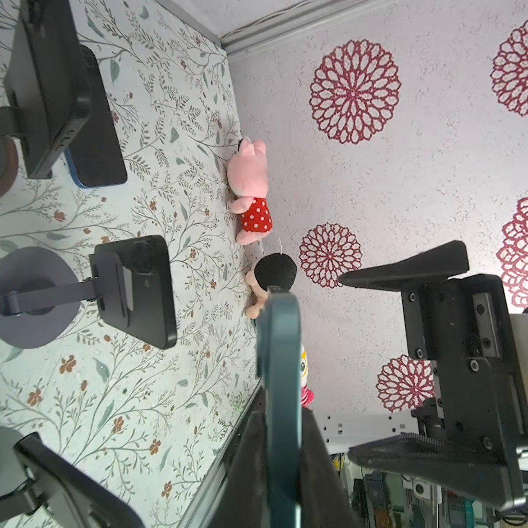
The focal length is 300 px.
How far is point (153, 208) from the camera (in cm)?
43.9
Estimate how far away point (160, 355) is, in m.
0.423
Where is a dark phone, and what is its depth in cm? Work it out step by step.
Pixel: (143, 252)
Opposite edges: (129, 239), (140, 339)
Size in pixels = √((140 − 129)² + (339 − 239)²) = 101 px
Real size ≈ 6.8 cm
Depth = focal length × real size ÷ size in pixels = 300 × 6.8 ÷ 101 = 20.2 cm
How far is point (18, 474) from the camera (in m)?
0.256
